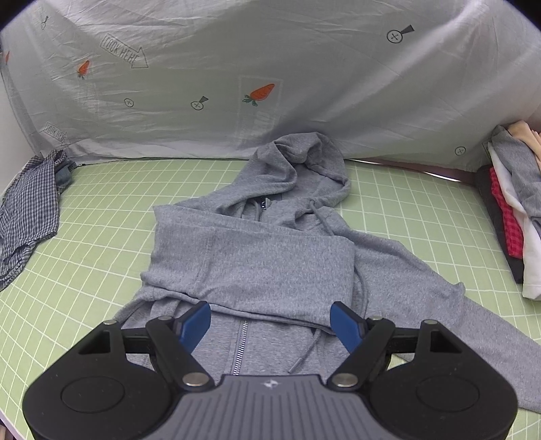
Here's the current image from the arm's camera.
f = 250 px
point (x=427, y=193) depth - 445 millimetres
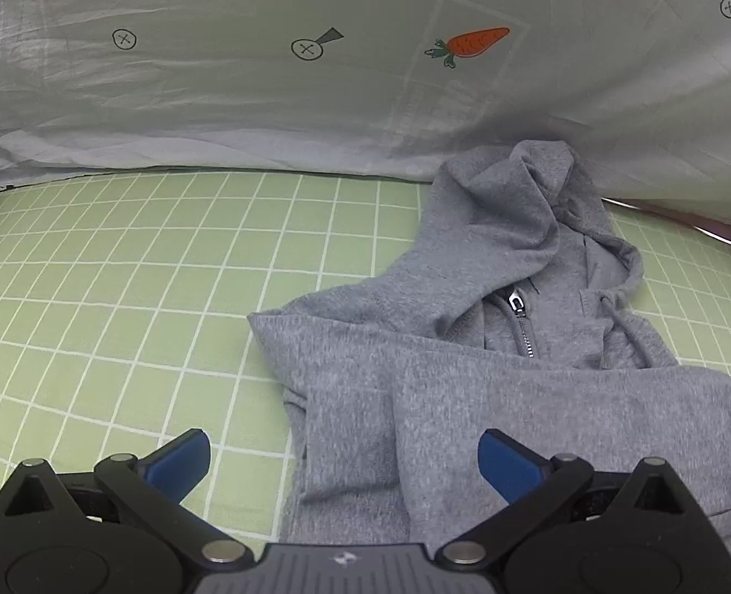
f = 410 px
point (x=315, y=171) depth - 400 millimetres
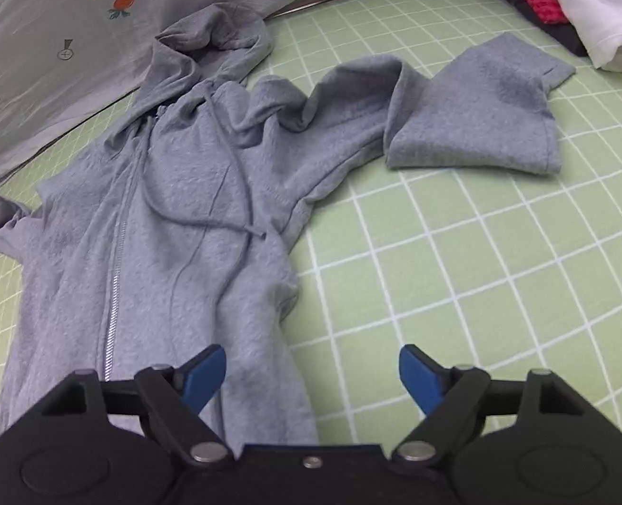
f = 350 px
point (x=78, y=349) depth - 245 millimetres
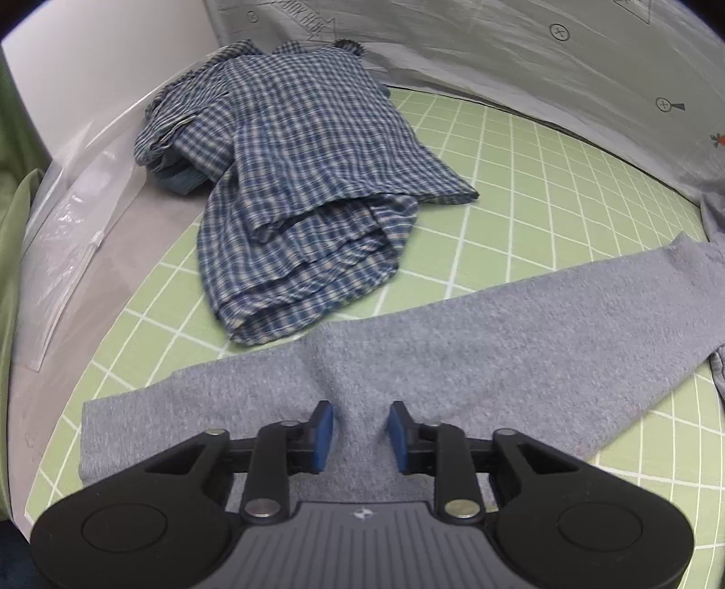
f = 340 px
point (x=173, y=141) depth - 252 millimetres
